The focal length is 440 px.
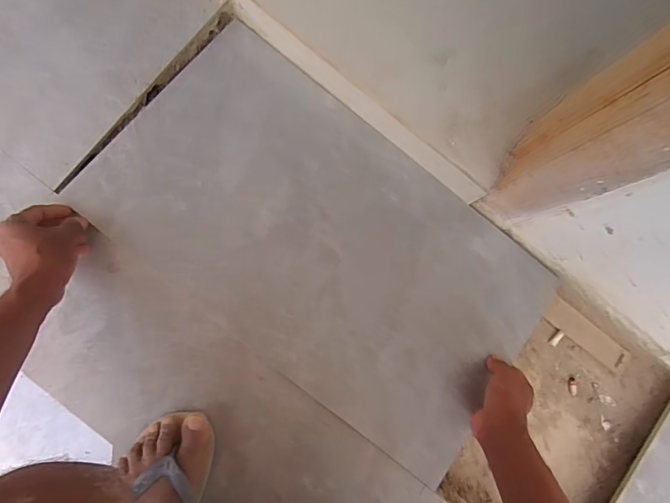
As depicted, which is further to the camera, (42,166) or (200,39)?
(200,39)

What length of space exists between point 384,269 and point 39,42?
1.732 feet

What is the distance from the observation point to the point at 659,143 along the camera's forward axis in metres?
0.369

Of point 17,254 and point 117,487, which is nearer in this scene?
point 117,487

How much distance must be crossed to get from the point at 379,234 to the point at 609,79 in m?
0.294

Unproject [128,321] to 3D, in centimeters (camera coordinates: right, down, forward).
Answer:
(-26.1, 8.8, 53.2)

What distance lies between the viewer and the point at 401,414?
1.822 feet

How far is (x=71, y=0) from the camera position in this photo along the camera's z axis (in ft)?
1.844

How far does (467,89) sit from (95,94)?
1.571 feet

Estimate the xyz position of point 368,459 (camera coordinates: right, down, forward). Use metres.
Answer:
(0.042, 0.262, 0.539)

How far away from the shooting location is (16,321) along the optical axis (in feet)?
1.259

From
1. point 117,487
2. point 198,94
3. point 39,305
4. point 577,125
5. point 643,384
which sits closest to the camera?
point 117,487

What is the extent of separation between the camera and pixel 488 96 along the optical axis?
0.593 meters

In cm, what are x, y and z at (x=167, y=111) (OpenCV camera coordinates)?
(-22.3, -18.6, 58.0)

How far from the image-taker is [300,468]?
53.3 centimetres

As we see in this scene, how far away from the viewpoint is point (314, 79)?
623 mm

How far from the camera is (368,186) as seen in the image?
0.613 metres

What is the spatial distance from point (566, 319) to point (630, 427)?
19.6cm

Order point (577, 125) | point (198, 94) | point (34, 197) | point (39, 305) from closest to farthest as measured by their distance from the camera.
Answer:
1. point (39, 305)
2. point (577, 125)
3. point (34, 197)
4. point (198, 94)

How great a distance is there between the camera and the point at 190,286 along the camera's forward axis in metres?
0.544

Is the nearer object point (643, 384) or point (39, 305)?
point (39, 305)

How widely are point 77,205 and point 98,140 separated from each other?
90 millimetres

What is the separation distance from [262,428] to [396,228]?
318 millimetres
